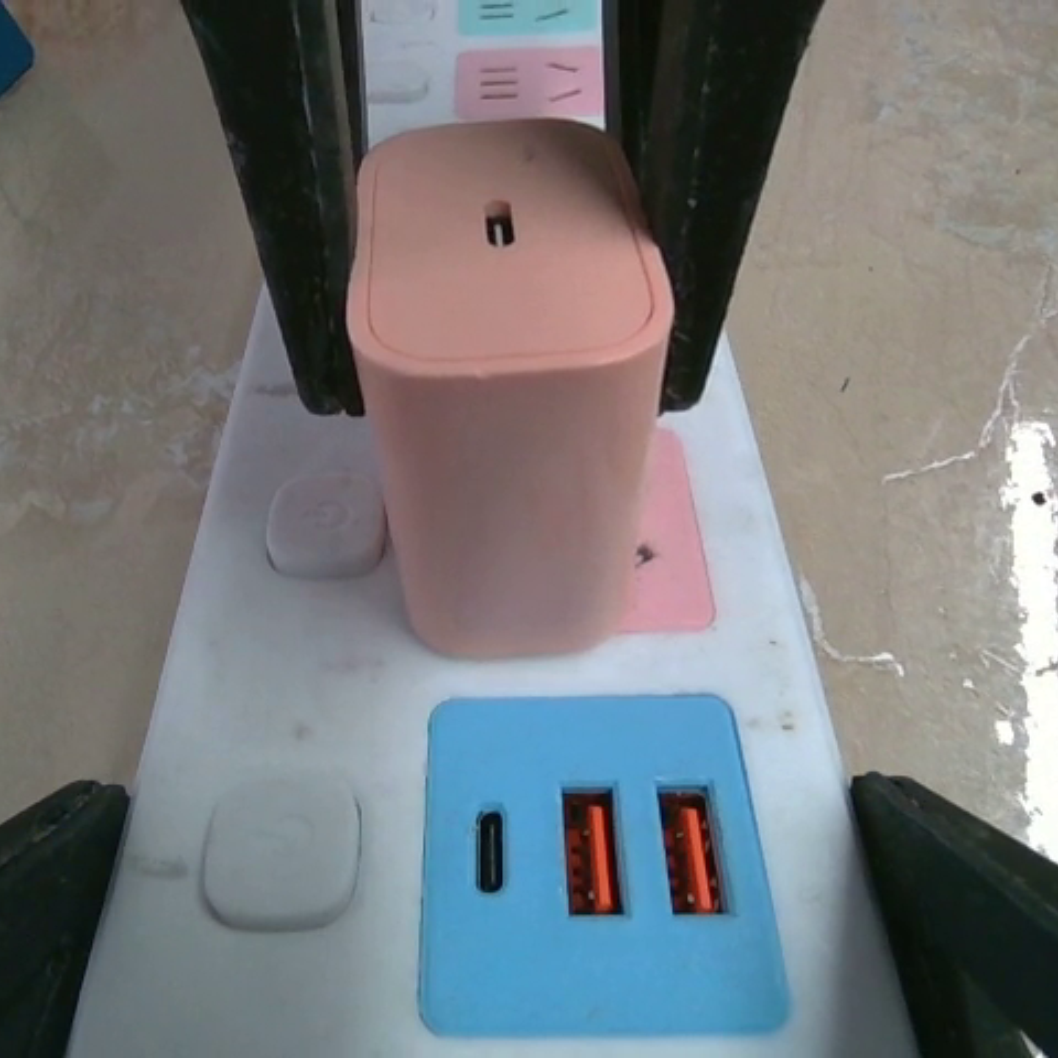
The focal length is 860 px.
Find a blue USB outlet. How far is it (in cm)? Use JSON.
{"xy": [571, 924], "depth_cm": 8.0}
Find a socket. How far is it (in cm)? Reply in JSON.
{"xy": [552, 87], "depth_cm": 18.3}
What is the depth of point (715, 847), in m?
0.087
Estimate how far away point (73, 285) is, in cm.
27.2
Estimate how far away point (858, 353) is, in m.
0.220
